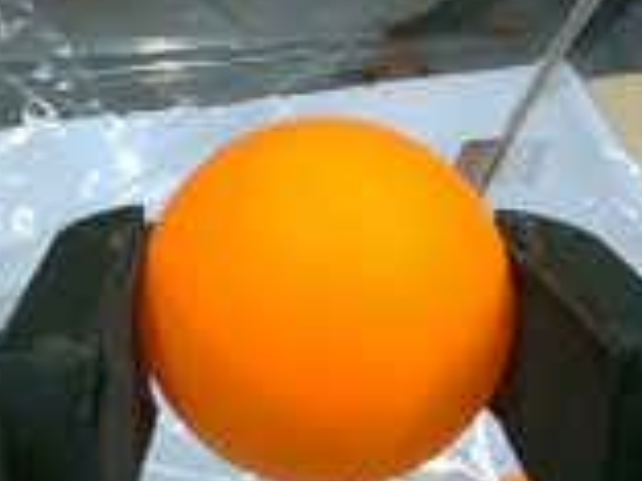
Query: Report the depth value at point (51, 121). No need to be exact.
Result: About 39 centimetres from the camera.
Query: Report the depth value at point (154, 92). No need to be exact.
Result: About 40 centimetres from the camera.
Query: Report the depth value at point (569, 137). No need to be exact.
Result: About 46 centimetres from the camera.
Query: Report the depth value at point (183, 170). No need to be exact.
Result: About 39 centimetres from the camera.
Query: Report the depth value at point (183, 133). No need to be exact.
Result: About 40 centimetres from the camera.
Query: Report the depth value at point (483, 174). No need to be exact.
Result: About 39 centimetres from the camera.
